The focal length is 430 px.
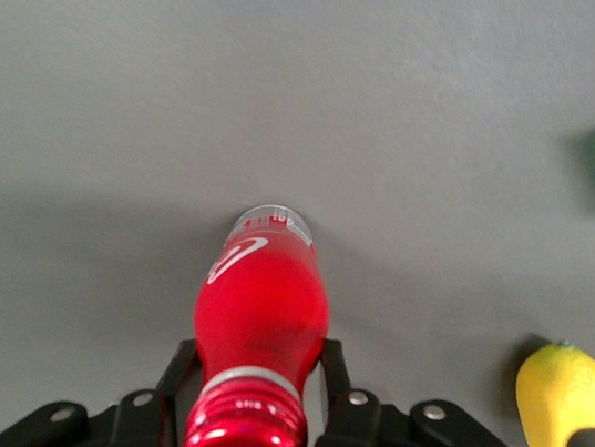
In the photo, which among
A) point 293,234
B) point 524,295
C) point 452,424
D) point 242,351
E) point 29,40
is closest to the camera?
point 452,424

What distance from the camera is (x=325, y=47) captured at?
252mm

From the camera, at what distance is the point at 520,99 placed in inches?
10.31

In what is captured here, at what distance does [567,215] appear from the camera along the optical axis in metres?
0.28

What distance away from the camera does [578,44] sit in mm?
256

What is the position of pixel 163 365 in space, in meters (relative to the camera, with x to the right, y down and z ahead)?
(-0.093, 0.099, 0.294)

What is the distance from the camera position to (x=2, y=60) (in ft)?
0.82

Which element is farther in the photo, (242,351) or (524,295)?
(524,295)

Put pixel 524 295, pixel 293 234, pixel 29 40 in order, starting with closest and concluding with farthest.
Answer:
pixel 293 234 < pixel 29 40 < pixel 524 295

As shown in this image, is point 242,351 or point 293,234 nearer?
point 242,351

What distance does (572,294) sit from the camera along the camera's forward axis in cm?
29.0

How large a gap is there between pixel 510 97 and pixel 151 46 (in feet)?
0.72

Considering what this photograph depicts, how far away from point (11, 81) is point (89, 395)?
216 mm

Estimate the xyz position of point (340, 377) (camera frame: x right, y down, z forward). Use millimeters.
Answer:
(12, 43, 121)

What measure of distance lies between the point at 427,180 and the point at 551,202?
82mm

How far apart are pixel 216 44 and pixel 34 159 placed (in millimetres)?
136

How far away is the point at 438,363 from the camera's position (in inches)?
11.75

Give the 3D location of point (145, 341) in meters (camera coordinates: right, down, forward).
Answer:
(-0.104, 0.081, 0.290)

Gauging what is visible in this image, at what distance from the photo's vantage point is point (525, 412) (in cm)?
28.5

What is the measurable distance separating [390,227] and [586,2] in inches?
6.81

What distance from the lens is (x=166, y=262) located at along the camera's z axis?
0.914 ft

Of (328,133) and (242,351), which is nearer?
(242,351)

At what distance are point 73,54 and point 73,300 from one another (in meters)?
0.16
